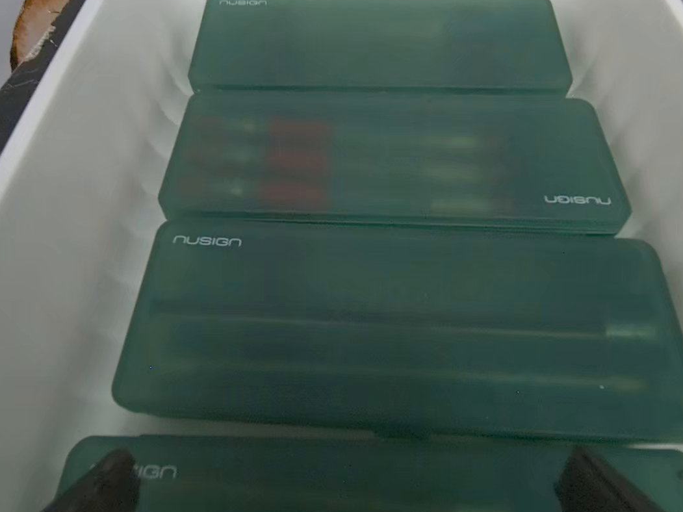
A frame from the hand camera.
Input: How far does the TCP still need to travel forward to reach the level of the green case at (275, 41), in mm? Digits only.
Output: 181
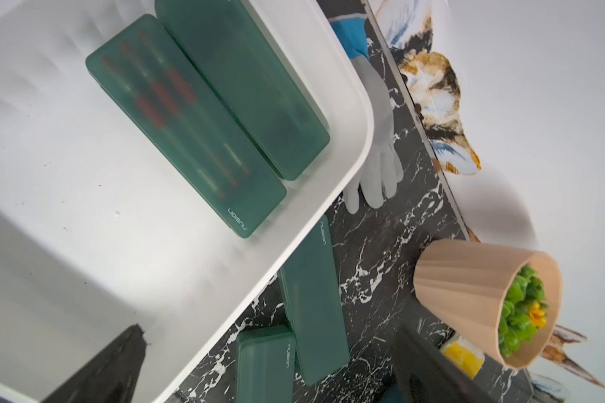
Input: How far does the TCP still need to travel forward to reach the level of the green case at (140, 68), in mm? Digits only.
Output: 171
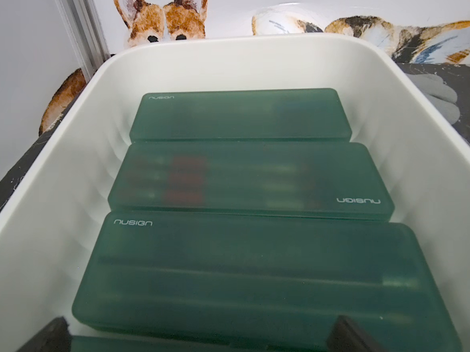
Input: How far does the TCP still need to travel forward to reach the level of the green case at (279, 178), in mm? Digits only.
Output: 113
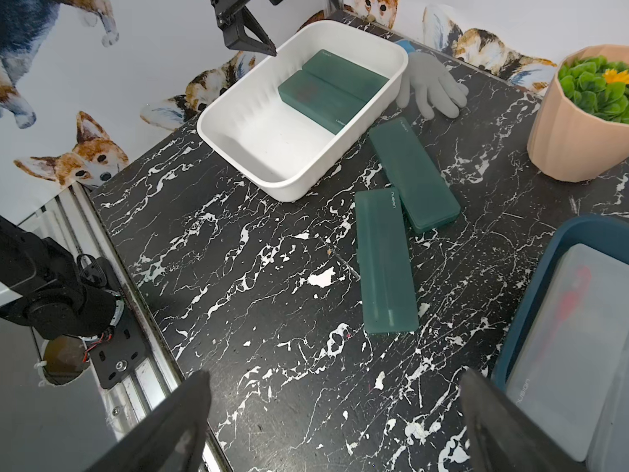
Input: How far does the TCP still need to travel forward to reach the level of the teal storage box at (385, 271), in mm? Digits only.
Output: 250
